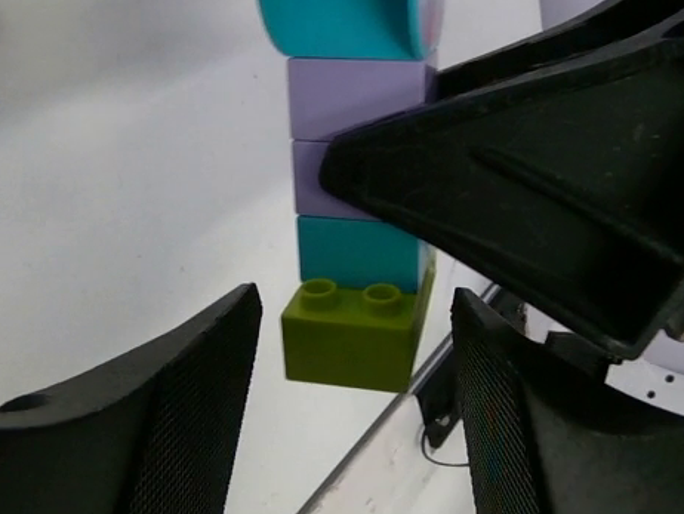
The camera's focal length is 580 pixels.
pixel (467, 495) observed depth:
65 centimetres
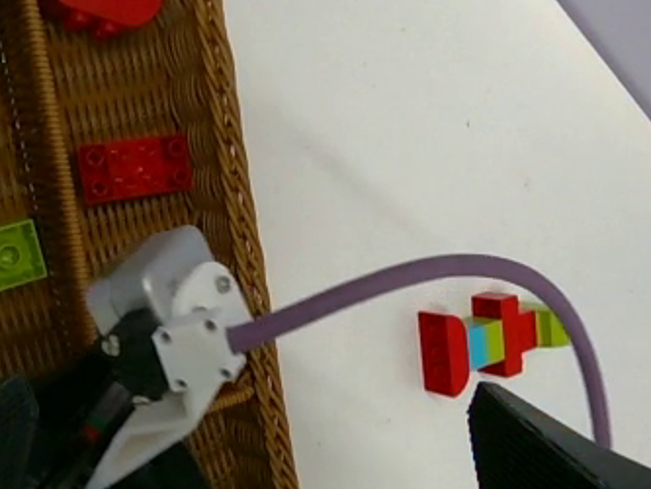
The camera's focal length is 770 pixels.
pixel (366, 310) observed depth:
56 centimetres
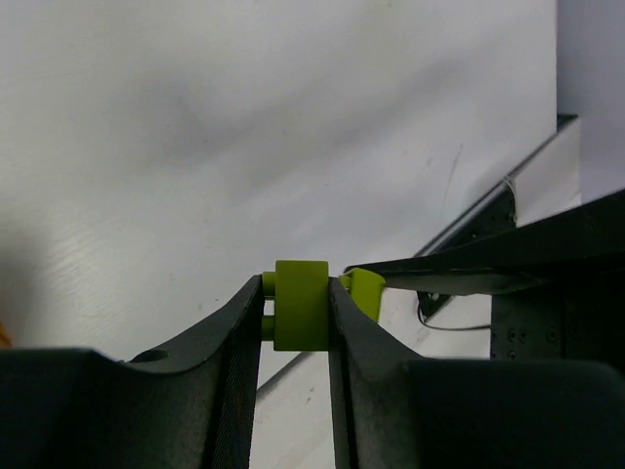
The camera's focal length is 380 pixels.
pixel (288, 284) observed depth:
13 centimetres
